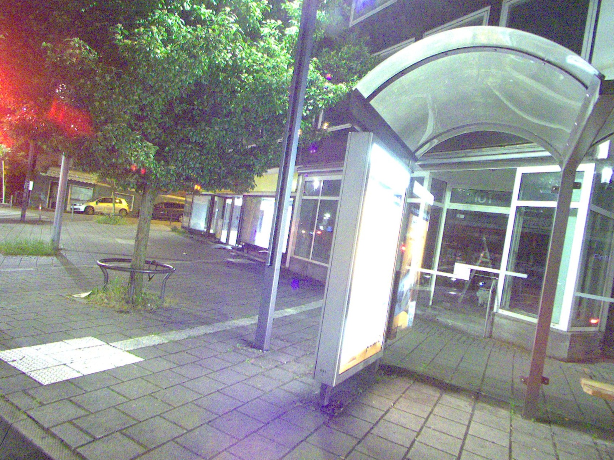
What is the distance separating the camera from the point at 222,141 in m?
5.73

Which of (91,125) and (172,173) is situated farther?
(172,173)

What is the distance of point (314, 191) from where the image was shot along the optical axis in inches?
502

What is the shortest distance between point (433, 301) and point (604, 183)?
151 inches

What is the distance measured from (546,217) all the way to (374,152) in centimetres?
1154

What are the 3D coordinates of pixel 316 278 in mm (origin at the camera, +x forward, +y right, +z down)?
(11199, 262, 1377)

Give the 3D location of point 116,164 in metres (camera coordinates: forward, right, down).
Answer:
(4.78, -2.44, -0.80)

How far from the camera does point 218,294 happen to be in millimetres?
7448

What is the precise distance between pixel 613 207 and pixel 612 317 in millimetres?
1812

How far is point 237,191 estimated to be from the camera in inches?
249

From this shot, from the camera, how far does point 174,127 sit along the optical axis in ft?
18.3

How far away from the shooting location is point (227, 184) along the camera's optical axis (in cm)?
591

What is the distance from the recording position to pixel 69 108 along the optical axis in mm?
4346

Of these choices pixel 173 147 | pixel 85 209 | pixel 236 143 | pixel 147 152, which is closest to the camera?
pixel 147 152

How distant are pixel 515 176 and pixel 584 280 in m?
2.25

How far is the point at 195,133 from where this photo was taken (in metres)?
5.40

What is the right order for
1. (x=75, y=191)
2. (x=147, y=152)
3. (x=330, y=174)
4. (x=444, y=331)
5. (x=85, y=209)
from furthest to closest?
(x=75, y=191), (x=85, y=209), (x=330, y=174), (x=444, y=331), (x=147, y=152)

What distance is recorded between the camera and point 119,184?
595 cm

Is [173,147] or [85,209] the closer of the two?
[173,147]

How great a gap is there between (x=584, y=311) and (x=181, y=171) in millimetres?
7269

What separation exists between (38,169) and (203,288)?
30964 mm

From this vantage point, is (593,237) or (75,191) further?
(75,191)

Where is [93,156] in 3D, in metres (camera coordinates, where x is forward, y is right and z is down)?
(4.94, -2.83, -0.94)
